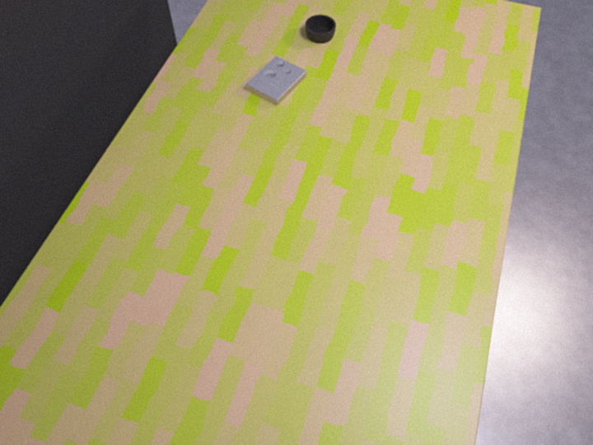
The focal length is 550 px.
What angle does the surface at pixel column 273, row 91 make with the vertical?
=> 90 degrees
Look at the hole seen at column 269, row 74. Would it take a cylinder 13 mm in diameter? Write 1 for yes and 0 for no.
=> 1
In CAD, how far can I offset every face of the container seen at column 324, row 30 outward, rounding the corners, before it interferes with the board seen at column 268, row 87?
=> 93 mm
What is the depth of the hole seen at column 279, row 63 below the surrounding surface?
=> 9 mm
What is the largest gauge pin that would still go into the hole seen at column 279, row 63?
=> 20 mm
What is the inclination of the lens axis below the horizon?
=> 58 degrees
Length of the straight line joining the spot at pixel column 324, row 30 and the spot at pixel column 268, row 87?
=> 228 mm
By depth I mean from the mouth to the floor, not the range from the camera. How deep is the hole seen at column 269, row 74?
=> 8 mm
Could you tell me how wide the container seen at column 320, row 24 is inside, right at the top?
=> 58 mm
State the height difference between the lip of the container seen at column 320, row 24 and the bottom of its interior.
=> 25 mm
